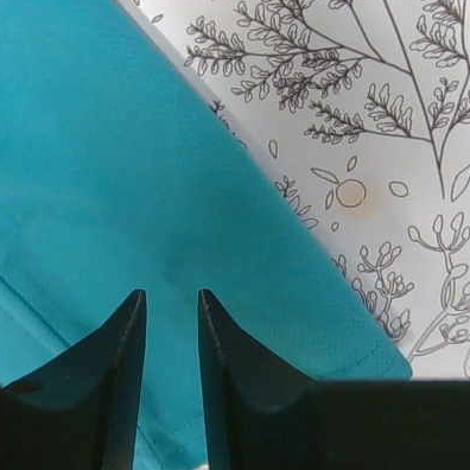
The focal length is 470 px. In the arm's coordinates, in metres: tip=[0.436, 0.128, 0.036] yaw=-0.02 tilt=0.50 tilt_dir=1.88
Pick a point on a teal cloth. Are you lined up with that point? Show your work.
Teal cloth: at (10, 165)
Going straight down, the gripper lands at: (181, 271)
Error right in the picture ≈ -0.061 m
Error up in the picture ≈ 0.036 m
Picture right, in the arm's axes = (cos(yaw), sin(yaw)) = (cos(-0.02), sin(-0.02)) = (1.000, -0.020)
Picture up, in the arm's axes = (-sin(yaw), cos(yaw)) = (0.020, 1.000)
Move = error right × picture right + error up × picture up = -0.061 × (1.000, -0.020) + 0.036 × (0.020, 1.000) = (-0.060, 0.037) m
Goal = tip + move = (0.436, 0.128) + (-0.060, 0.037) = (0.376, 0.165) m
Distance to move = √((-0.060)² + 0.037²) = 0.070 m
Lined up (within 0.02 m)? 0.070 ≥ 0.02, so no
